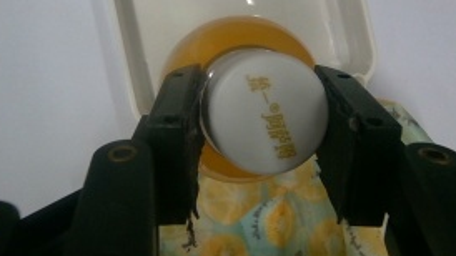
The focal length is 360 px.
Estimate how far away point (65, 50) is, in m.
0.30
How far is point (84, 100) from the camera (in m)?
0.30
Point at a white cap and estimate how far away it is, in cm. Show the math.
Position in the image: (263, 100)
Edge pixels: (204, 99), (324, 125)
Span in pixels = sqrt((324 - 204)^2 + (125 - 99)^2) = 123 px
True span: about 3.1 cm
Depth = focal length * true span / span in pixels = 360 * 3.1 / 123 = 9.1 cm
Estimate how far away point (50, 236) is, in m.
0.06
